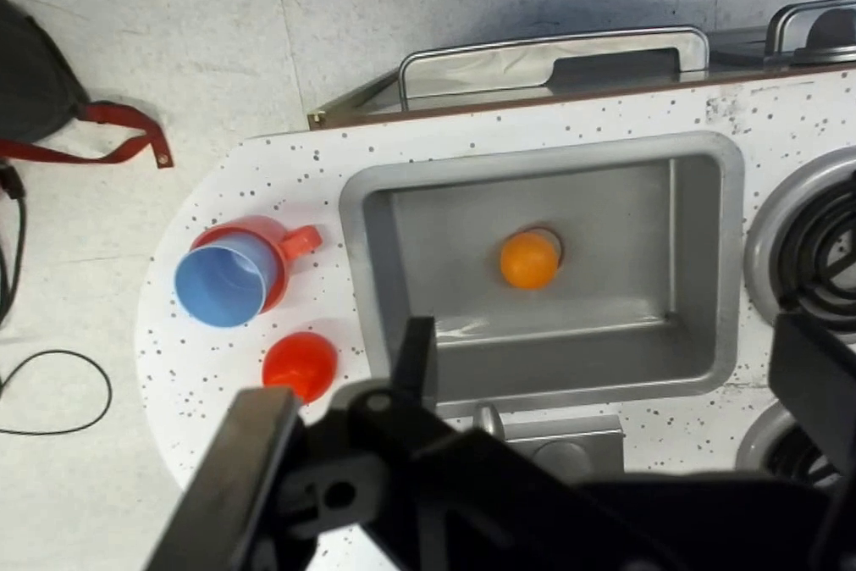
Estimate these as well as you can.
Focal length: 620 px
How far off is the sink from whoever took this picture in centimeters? 46.0
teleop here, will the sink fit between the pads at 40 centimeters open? yes
